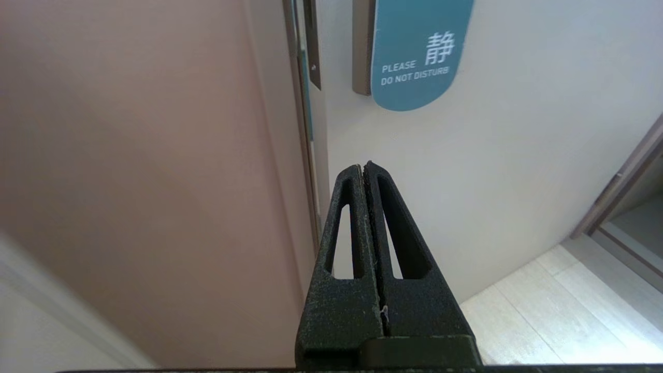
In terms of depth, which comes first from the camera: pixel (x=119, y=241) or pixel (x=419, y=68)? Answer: pixel (x=419, y=68)
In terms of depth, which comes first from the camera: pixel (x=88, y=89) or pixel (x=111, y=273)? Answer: pixel (x=88, y=89)
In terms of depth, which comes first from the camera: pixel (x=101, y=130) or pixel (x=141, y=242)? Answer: pixel (x=101, y=130)
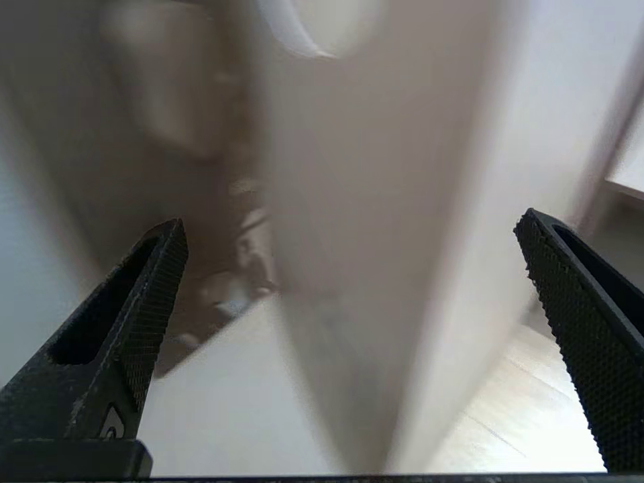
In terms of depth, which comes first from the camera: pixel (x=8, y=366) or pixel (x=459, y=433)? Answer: pixel (x=8, y=366)
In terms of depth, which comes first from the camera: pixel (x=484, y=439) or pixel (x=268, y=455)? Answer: pixel (x=268, y=455)
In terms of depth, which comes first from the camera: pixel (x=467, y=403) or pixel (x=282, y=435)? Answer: pixel (x=282, y=435)
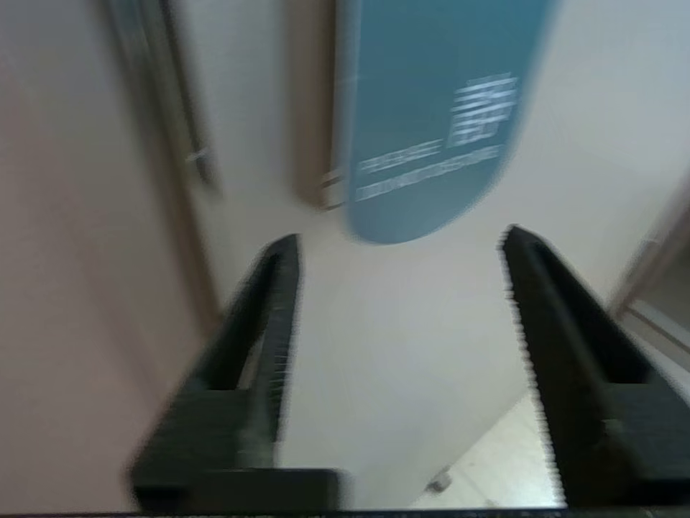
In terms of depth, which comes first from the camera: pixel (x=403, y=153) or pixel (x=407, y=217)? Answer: pixel (x=403, y=153)
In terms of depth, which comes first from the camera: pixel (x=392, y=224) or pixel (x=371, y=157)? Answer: pixel (x=371, y=157)
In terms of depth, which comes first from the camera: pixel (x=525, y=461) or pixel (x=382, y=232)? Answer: pixel (x=382, y=232)
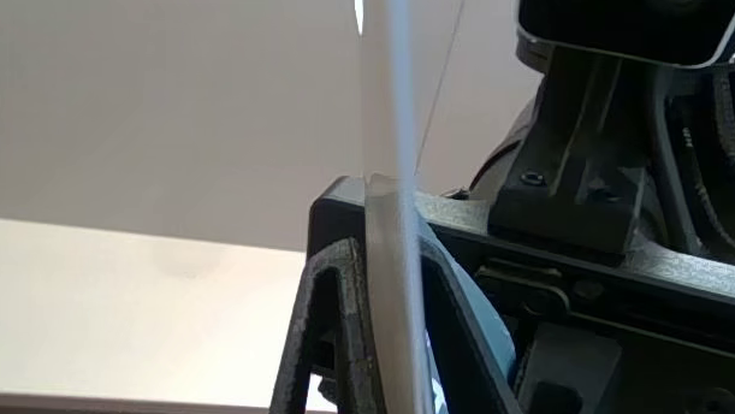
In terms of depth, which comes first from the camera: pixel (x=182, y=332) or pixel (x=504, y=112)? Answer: pixel (x=182, y=332)
